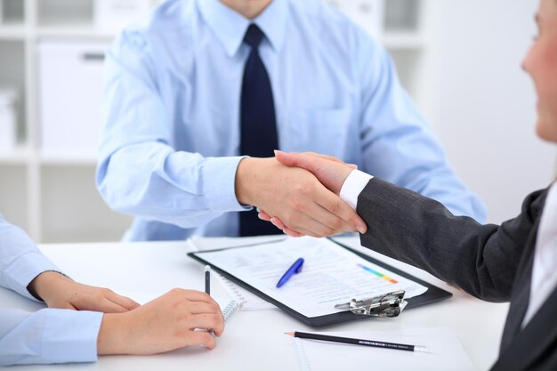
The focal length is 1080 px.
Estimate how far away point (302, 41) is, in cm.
207.4
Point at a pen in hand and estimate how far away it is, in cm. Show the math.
Position in the image: (208, 288)
Edge pixels: (206, 265), (213, 336)
Size in the image = sqrt((213 - 206)^2 + (336 - 265)^2) = 71 px
True size ≈ 9.4 cm
Depth = focal length * true size / size in the image = 1080 * 9.4 / 71 = 143.0 cm
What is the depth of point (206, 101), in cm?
198.2
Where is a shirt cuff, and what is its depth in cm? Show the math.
Position in the image: (70, 335)
Edge pixels: (41, 351), (101, 319)
Size in the image = sqrt((101 - 41)^2 + (351 - 319)^2) = 68 px
True size ≈ 8.2 cm
Depth = focal length * true size / size in the image = 1080 * 8.2 / 68 = 130.2 cm
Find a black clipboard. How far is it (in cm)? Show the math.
Position in the image: (334, 317)
Edge pixels: (188, 254), (449, 297)
Size in the image = sqrt((449 - 188)^2 + (297 - 254)^2) = 265 px
True size ≈ 36.3 cm
Depth = focal length * true size / size in the image = 1080 * 36.3 / 265 = 147.9 cm
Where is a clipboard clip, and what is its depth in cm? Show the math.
Position in the image: (377, 305)
Edge pixels: (335, 308), (407, 302)
Size in the image = sqrt((407 - 335)^2 + (308 - 302)^2) = 72 px
True size ≈ 9.5 cm
Depth = focal length * true size / size in the image = 1080 * 9.5 / 72 = 142.5 cm
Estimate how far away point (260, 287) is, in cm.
150.3
